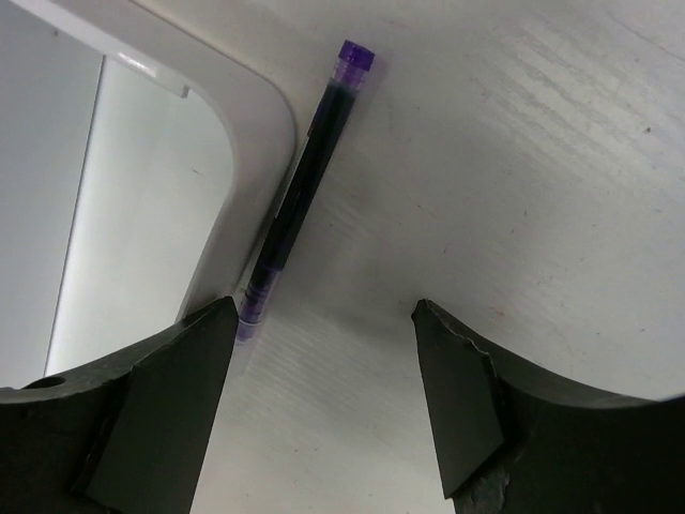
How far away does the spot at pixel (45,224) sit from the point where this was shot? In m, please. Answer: The spot at pixel (45,224) sits about 0.150 meters away.
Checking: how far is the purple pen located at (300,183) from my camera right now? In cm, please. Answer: The depth is 13.5 centimeters.
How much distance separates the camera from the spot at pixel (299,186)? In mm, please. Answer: Roughly 135 millimeters from the viewpoint.
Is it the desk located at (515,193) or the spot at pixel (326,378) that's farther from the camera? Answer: I think the spot at pixel (326,378).
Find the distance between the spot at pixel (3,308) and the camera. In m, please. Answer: 0.157 meters.
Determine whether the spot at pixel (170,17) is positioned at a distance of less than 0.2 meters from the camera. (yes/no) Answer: Yes.
